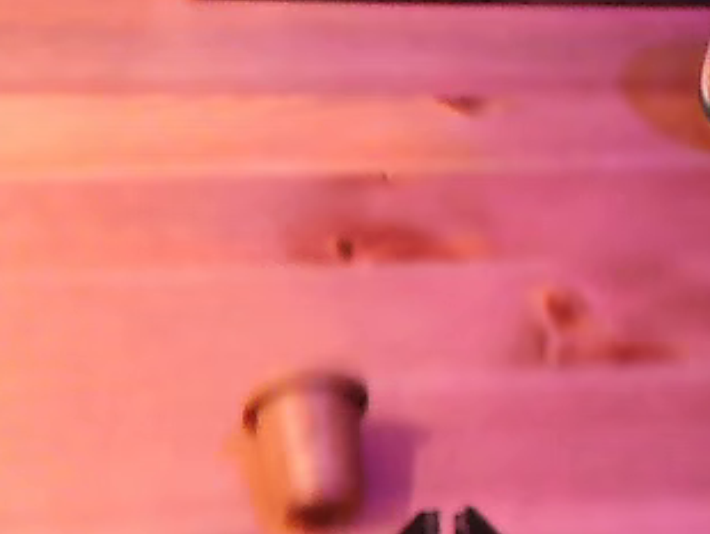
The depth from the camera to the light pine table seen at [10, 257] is 30.5cm.
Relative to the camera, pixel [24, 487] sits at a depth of 24.5cm.
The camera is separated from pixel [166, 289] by 29.8cm.
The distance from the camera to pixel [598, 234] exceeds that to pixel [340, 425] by 9.2cm.
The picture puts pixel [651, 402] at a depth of 27.5cm.
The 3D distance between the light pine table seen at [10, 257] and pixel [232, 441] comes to 9.5cm.
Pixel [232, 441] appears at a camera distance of 25.8cm.
